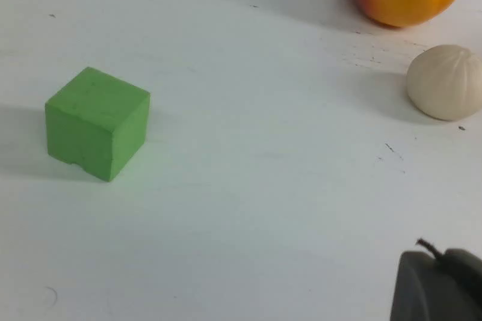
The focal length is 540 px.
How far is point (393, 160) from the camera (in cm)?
30.7
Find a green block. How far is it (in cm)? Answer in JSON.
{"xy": [97, 124], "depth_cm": 23.6}
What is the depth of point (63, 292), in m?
0.21
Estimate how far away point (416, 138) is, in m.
0.33
